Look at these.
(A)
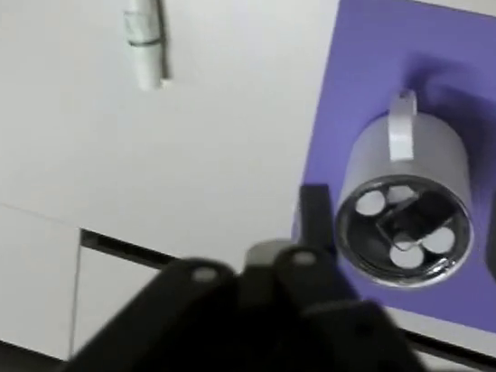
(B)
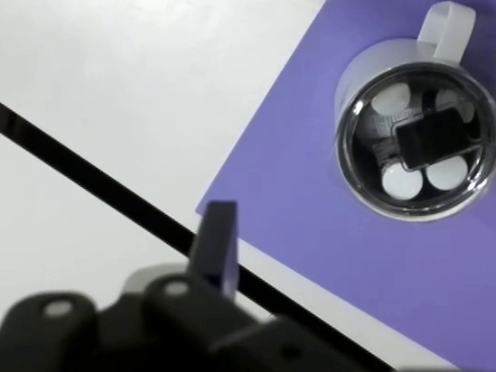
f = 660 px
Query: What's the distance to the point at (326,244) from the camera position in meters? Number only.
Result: 0.463
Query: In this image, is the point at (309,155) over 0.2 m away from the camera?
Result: yes
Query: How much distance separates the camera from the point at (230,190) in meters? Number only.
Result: 0.458
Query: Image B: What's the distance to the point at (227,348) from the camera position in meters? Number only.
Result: 0.094
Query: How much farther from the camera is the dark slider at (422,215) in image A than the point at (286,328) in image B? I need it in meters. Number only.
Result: 0.305
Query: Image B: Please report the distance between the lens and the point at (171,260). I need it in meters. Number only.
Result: 0.483
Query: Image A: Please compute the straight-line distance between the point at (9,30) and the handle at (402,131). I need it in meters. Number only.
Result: 0.314
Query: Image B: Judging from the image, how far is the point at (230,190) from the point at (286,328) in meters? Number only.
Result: 0.361
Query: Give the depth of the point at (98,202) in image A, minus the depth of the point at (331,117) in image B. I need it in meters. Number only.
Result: 0.149
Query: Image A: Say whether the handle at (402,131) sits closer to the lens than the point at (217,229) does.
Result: yes
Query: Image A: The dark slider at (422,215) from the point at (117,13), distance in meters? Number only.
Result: 0.261
